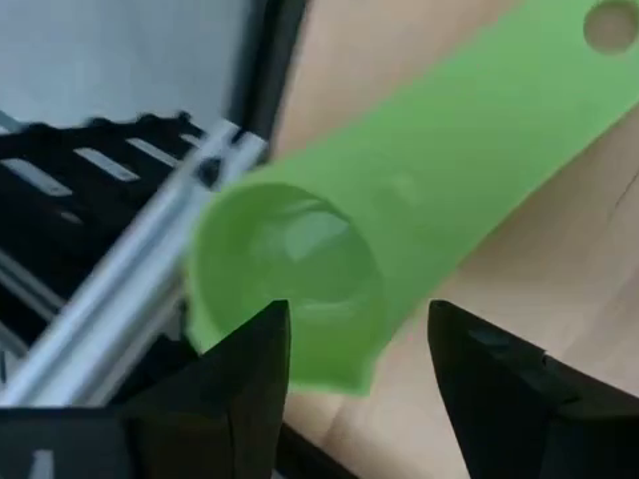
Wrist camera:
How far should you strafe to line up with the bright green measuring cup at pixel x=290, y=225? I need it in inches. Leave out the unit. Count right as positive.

-0.8

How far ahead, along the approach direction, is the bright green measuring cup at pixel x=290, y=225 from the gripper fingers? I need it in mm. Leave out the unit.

17

